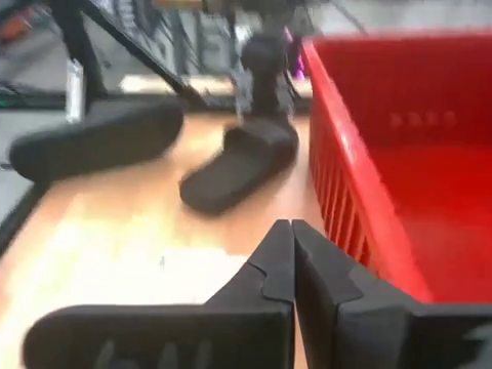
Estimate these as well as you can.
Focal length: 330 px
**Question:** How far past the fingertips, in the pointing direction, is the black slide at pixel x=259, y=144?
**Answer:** 17.0in.

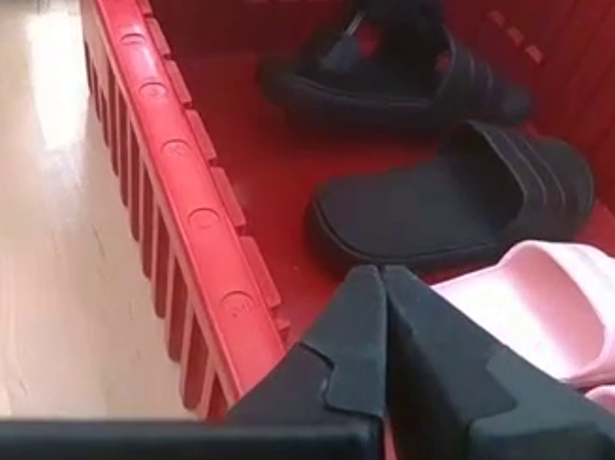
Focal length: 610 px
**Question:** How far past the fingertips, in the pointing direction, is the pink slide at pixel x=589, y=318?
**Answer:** 9.6in.

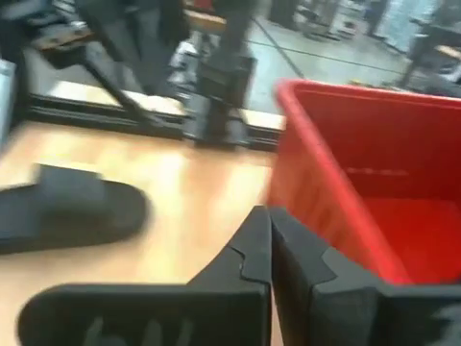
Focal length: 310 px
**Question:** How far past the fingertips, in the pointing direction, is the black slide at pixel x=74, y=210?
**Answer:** 9.0in.

